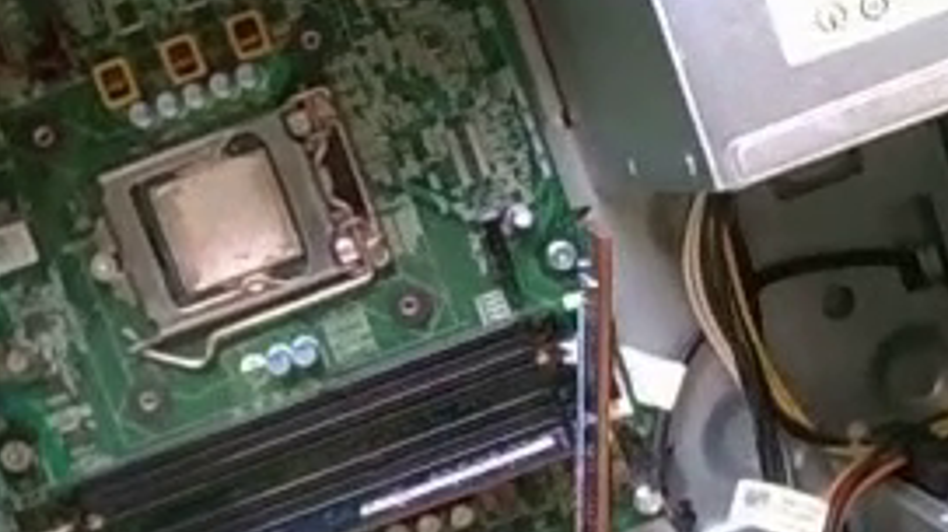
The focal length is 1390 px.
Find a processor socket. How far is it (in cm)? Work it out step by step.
Location: (232, 229)
Edges: (127, 282), (363, 185)
Apparent size = √((363 - 127)² + (282 - 185)²) = 255 px
Physical size ≈ 6.8 cm
Depth = focal length × physical size / apparent size = 1390 × 6.8 / 255 = 37.1 cm
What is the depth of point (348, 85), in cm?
36.8
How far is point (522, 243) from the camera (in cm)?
37.7
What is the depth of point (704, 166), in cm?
23.7
